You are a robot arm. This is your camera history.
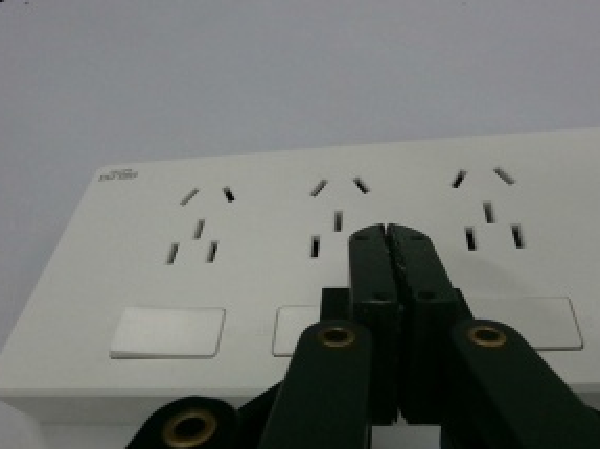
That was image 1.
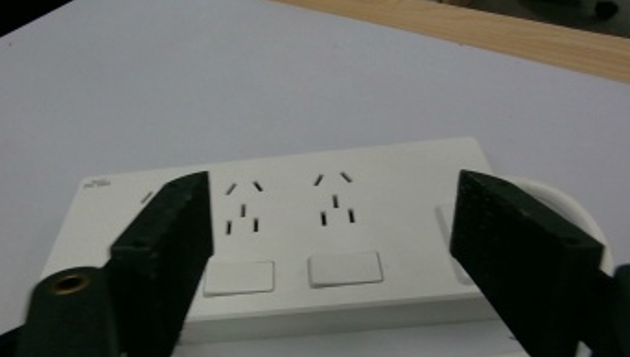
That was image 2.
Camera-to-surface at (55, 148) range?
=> 0.268 m
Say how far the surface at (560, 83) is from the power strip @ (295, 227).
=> 0.210 m
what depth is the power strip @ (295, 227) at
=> 0.181 m
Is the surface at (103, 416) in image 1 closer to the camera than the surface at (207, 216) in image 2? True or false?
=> False
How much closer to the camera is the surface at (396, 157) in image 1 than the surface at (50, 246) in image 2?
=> 0.067 m
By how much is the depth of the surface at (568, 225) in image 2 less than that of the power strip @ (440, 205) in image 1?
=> 0.053 m
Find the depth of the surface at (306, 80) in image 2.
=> 0.294 m
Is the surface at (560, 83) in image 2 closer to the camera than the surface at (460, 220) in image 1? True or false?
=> False
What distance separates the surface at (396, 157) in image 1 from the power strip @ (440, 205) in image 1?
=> 0.025 m
